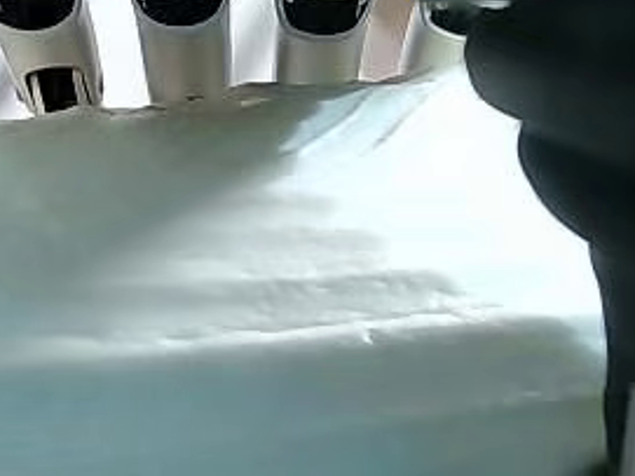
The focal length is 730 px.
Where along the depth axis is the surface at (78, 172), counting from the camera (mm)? 104 mm
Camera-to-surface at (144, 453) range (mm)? 89 mm
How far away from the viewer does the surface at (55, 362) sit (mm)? 88 mm
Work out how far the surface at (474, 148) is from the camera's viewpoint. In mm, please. 110 mm
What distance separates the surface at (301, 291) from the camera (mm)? 95 mm
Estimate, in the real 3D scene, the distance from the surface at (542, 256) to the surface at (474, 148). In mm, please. 19 mm
